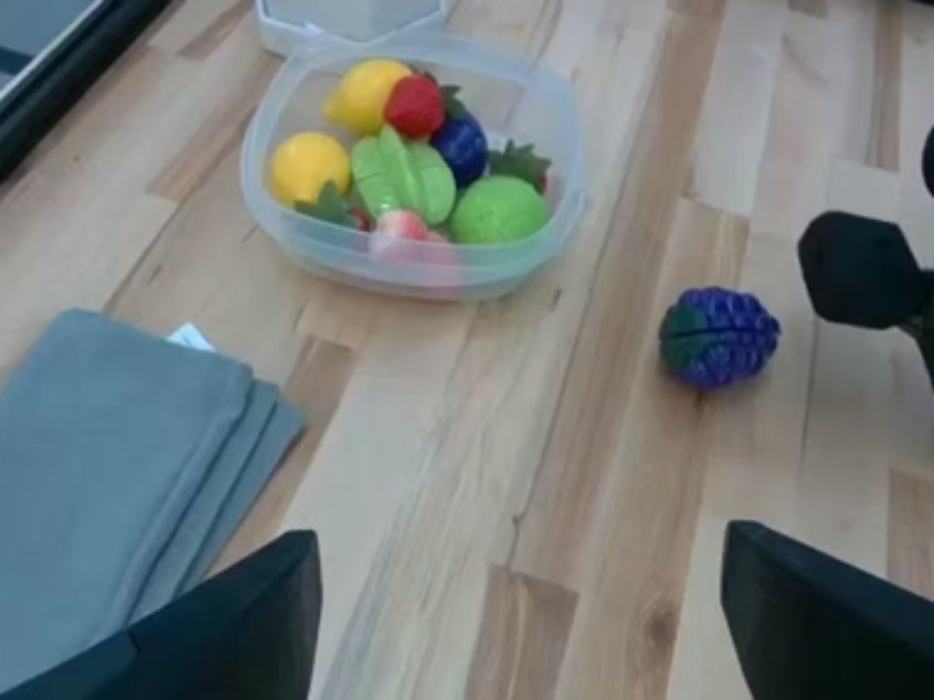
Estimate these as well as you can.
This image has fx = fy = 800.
**Is the red fruit at (417, 109) rightward of where the gripper currently is? (yes/no)**
No

**How far should you strafe to line up with the grey cloth at (55, 533), in centimeters? Count left as positive.**
17.0

**In the gripper's own coordinates, how far up or down is the red fruit at (417, 109) from its approach axis, in centimeters? Count down as positive.**
-6.7

**How much distance separates the camera from the red fruit at (417, 109), in centimeters?**
41.3

**What advance is still needed to bring the fingertips level with the grey cloth at (55, 533), in centimeters?**
19.4

